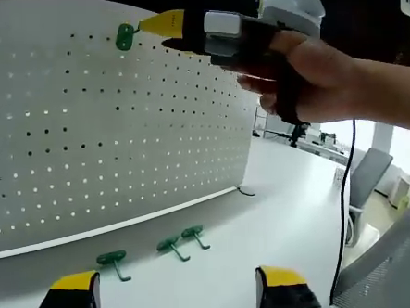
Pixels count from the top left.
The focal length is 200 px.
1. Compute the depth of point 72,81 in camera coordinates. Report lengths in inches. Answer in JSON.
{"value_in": 7.8}
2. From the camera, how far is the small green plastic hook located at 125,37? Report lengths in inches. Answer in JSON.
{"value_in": 9.1}
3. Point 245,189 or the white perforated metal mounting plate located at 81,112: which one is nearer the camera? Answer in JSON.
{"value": "white perforated metal mounting plate located at 81,112"}
